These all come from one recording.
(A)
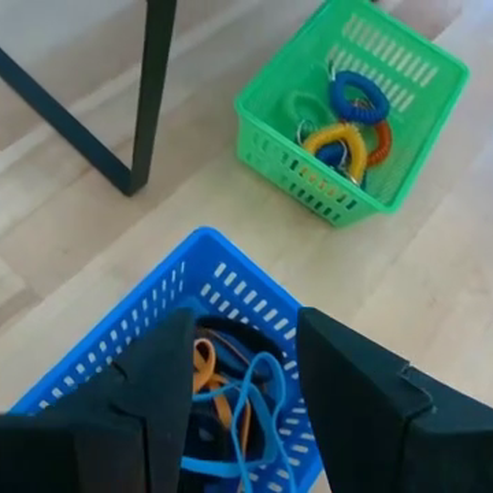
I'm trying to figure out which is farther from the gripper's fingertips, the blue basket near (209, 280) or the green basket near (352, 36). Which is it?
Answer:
the green basket
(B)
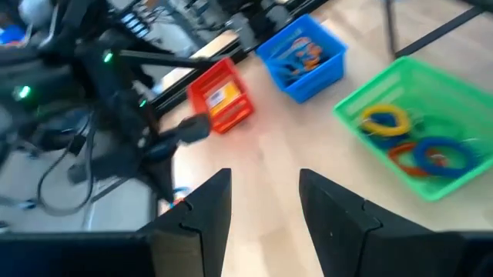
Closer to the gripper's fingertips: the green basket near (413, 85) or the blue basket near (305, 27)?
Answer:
the green basket
